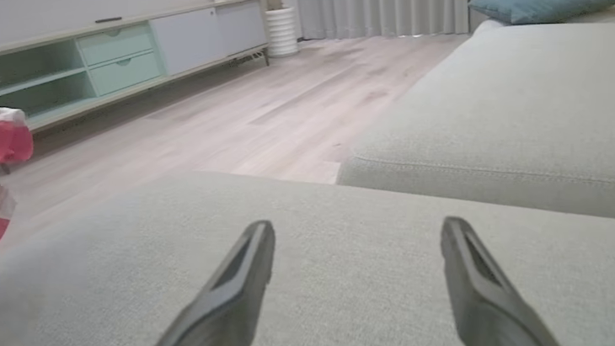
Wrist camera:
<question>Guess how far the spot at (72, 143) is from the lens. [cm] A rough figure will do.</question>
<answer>Roughly 221 centimetres.</answer>
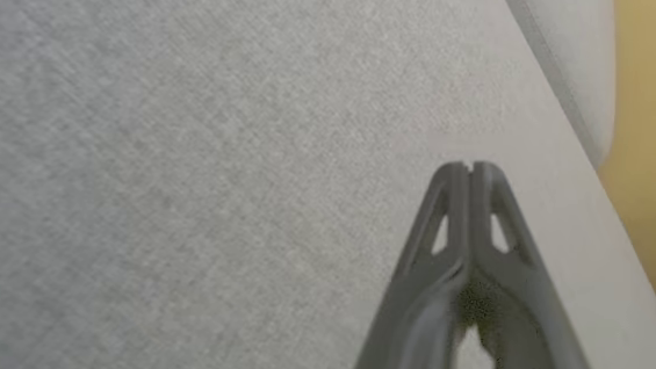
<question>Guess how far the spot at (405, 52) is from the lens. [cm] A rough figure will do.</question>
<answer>Roughly 27 centimetres.</answer>
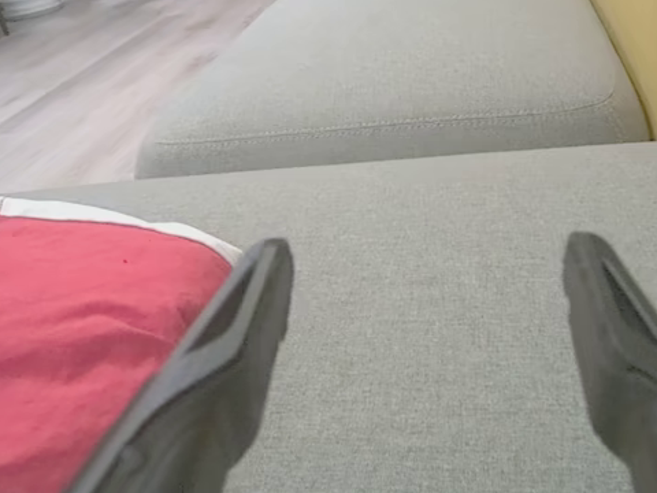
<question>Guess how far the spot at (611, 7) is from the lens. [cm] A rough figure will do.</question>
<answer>Roughly 84 centimetres.</answer>
